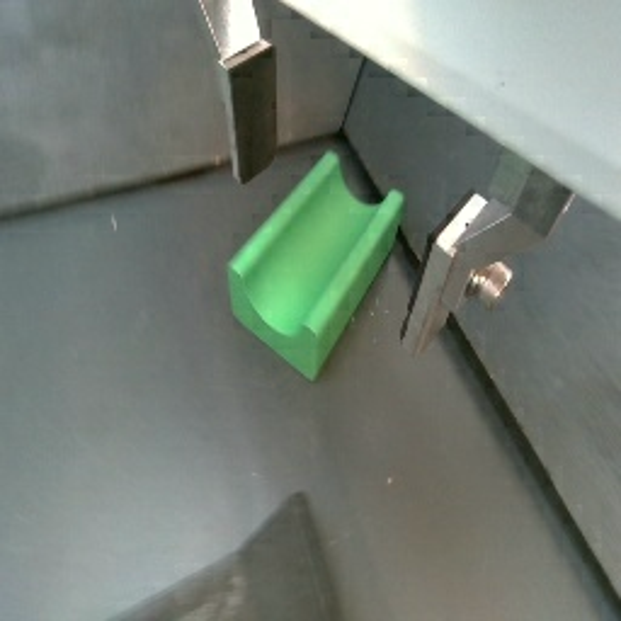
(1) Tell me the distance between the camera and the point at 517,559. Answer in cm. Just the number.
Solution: 17.6
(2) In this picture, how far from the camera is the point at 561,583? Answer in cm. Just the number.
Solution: 17.2
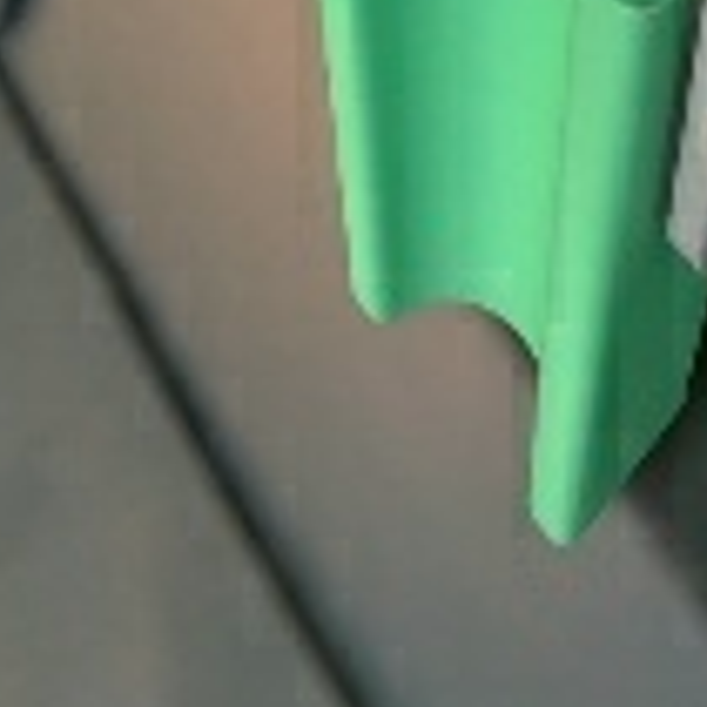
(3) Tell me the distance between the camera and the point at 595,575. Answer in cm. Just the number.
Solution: 26.4
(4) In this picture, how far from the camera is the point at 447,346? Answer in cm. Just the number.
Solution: 28.5
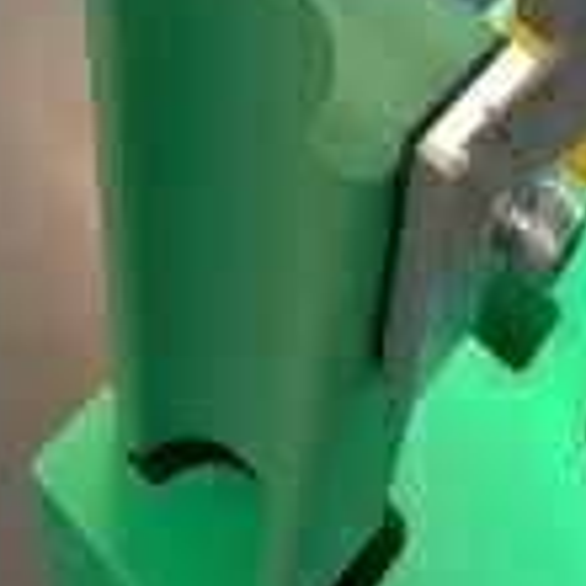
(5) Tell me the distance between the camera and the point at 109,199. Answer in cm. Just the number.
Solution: 15.9
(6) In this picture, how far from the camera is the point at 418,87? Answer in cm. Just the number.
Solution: 11.9
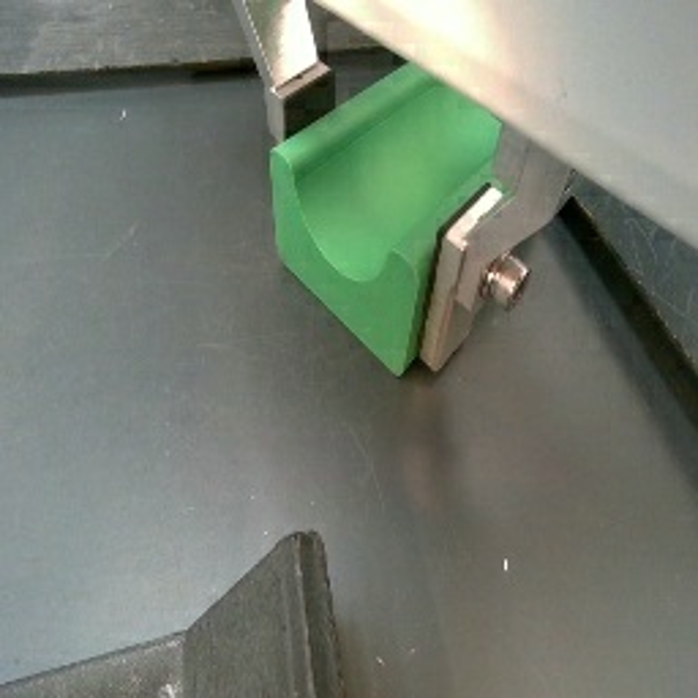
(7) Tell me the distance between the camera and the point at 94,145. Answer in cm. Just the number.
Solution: 19.2
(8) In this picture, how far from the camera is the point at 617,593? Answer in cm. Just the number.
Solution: 10.6
